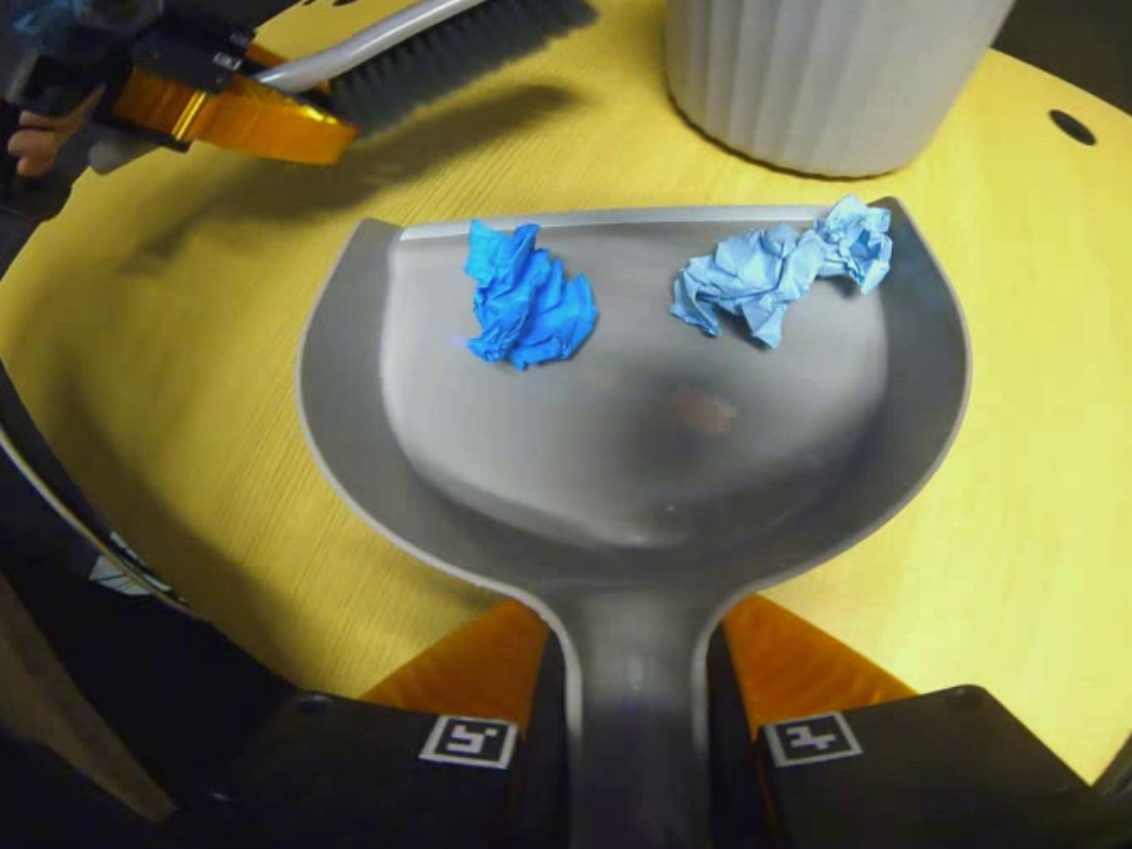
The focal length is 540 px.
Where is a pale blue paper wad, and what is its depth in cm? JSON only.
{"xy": [784, 271], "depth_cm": 18.3}
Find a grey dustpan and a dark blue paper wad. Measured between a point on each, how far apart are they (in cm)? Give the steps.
Grey dustpan: at (640, 438), depth ≈ 17.9 cm
Dark blue paper wad: at (528, 300), depth ≈ 18.7 cm
Gap in the image plane ≈ 6.6 cm
Depth gap = 18.7 − 17.9 = 0.8 cm
Straight-line distance = √(gap in the image plane² + depth gap²) = √(6.6² + 0.8²) = 6.6 cm
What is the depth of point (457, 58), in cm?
19.6
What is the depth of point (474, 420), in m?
0.183
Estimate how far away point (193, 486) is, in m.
0.189
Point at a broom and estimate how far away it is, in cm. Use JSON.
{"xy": [445, 43], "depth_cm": 18.9}
